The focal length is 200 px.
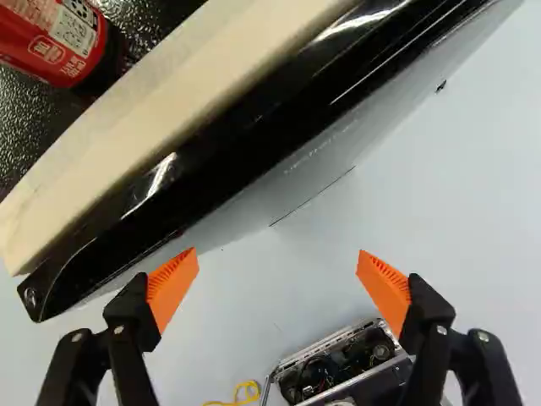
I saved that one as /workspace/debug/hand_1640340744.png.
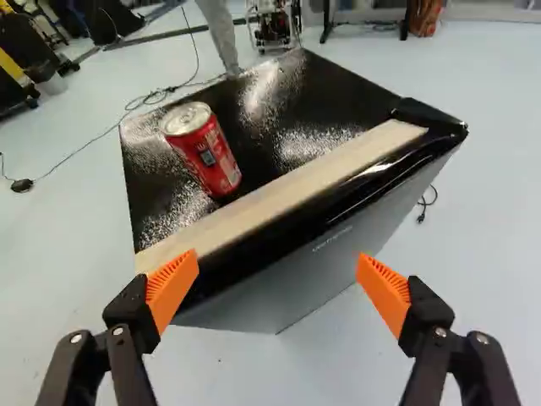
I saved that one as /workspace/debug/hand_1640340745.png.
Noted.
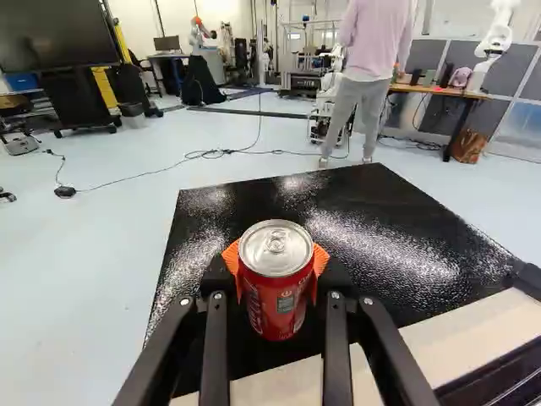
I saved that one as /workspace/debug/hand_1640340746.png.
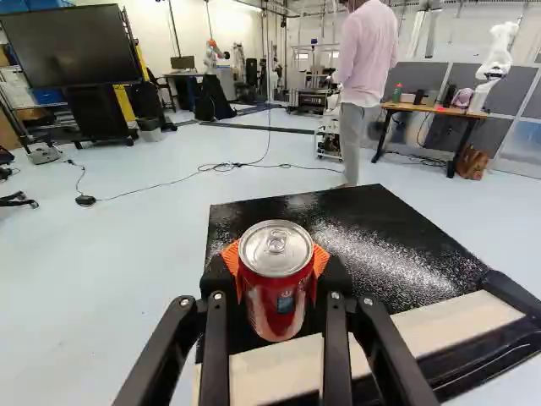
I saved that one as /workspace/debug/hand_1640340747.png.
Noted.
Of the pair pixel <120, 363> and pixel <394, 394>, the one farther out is pixel <120, 363>.
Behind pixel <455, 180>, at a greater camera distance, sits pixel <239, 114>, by 325cm.
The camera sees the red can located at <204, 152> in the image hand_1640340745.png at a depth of 26cm.
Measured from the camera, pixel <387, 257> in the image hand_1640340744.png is 85cm away.
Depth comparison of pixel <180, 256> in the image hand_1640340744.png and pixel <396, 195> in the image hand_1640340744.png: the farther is pixel <396, 195> in the image hand_1640340744.png.
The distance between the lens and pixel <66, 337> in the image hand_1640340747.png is 95cm.
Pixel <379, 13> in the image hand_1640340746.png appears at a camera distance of 138cm.
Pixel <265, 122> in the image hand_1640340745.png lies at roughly 37cm from the camera.
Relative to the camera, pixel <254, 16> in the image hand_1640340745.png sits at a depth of 221cm.
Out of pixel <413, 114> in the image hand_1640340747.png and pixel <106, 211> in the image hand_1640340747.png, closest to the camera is pixel <106, 211> in the image hand_1640340747.png.
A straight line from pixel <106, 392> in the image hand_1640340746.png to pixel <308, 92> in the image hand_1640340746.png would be 592cm long.
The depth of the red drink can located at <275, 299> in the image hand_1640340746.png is 14cm.
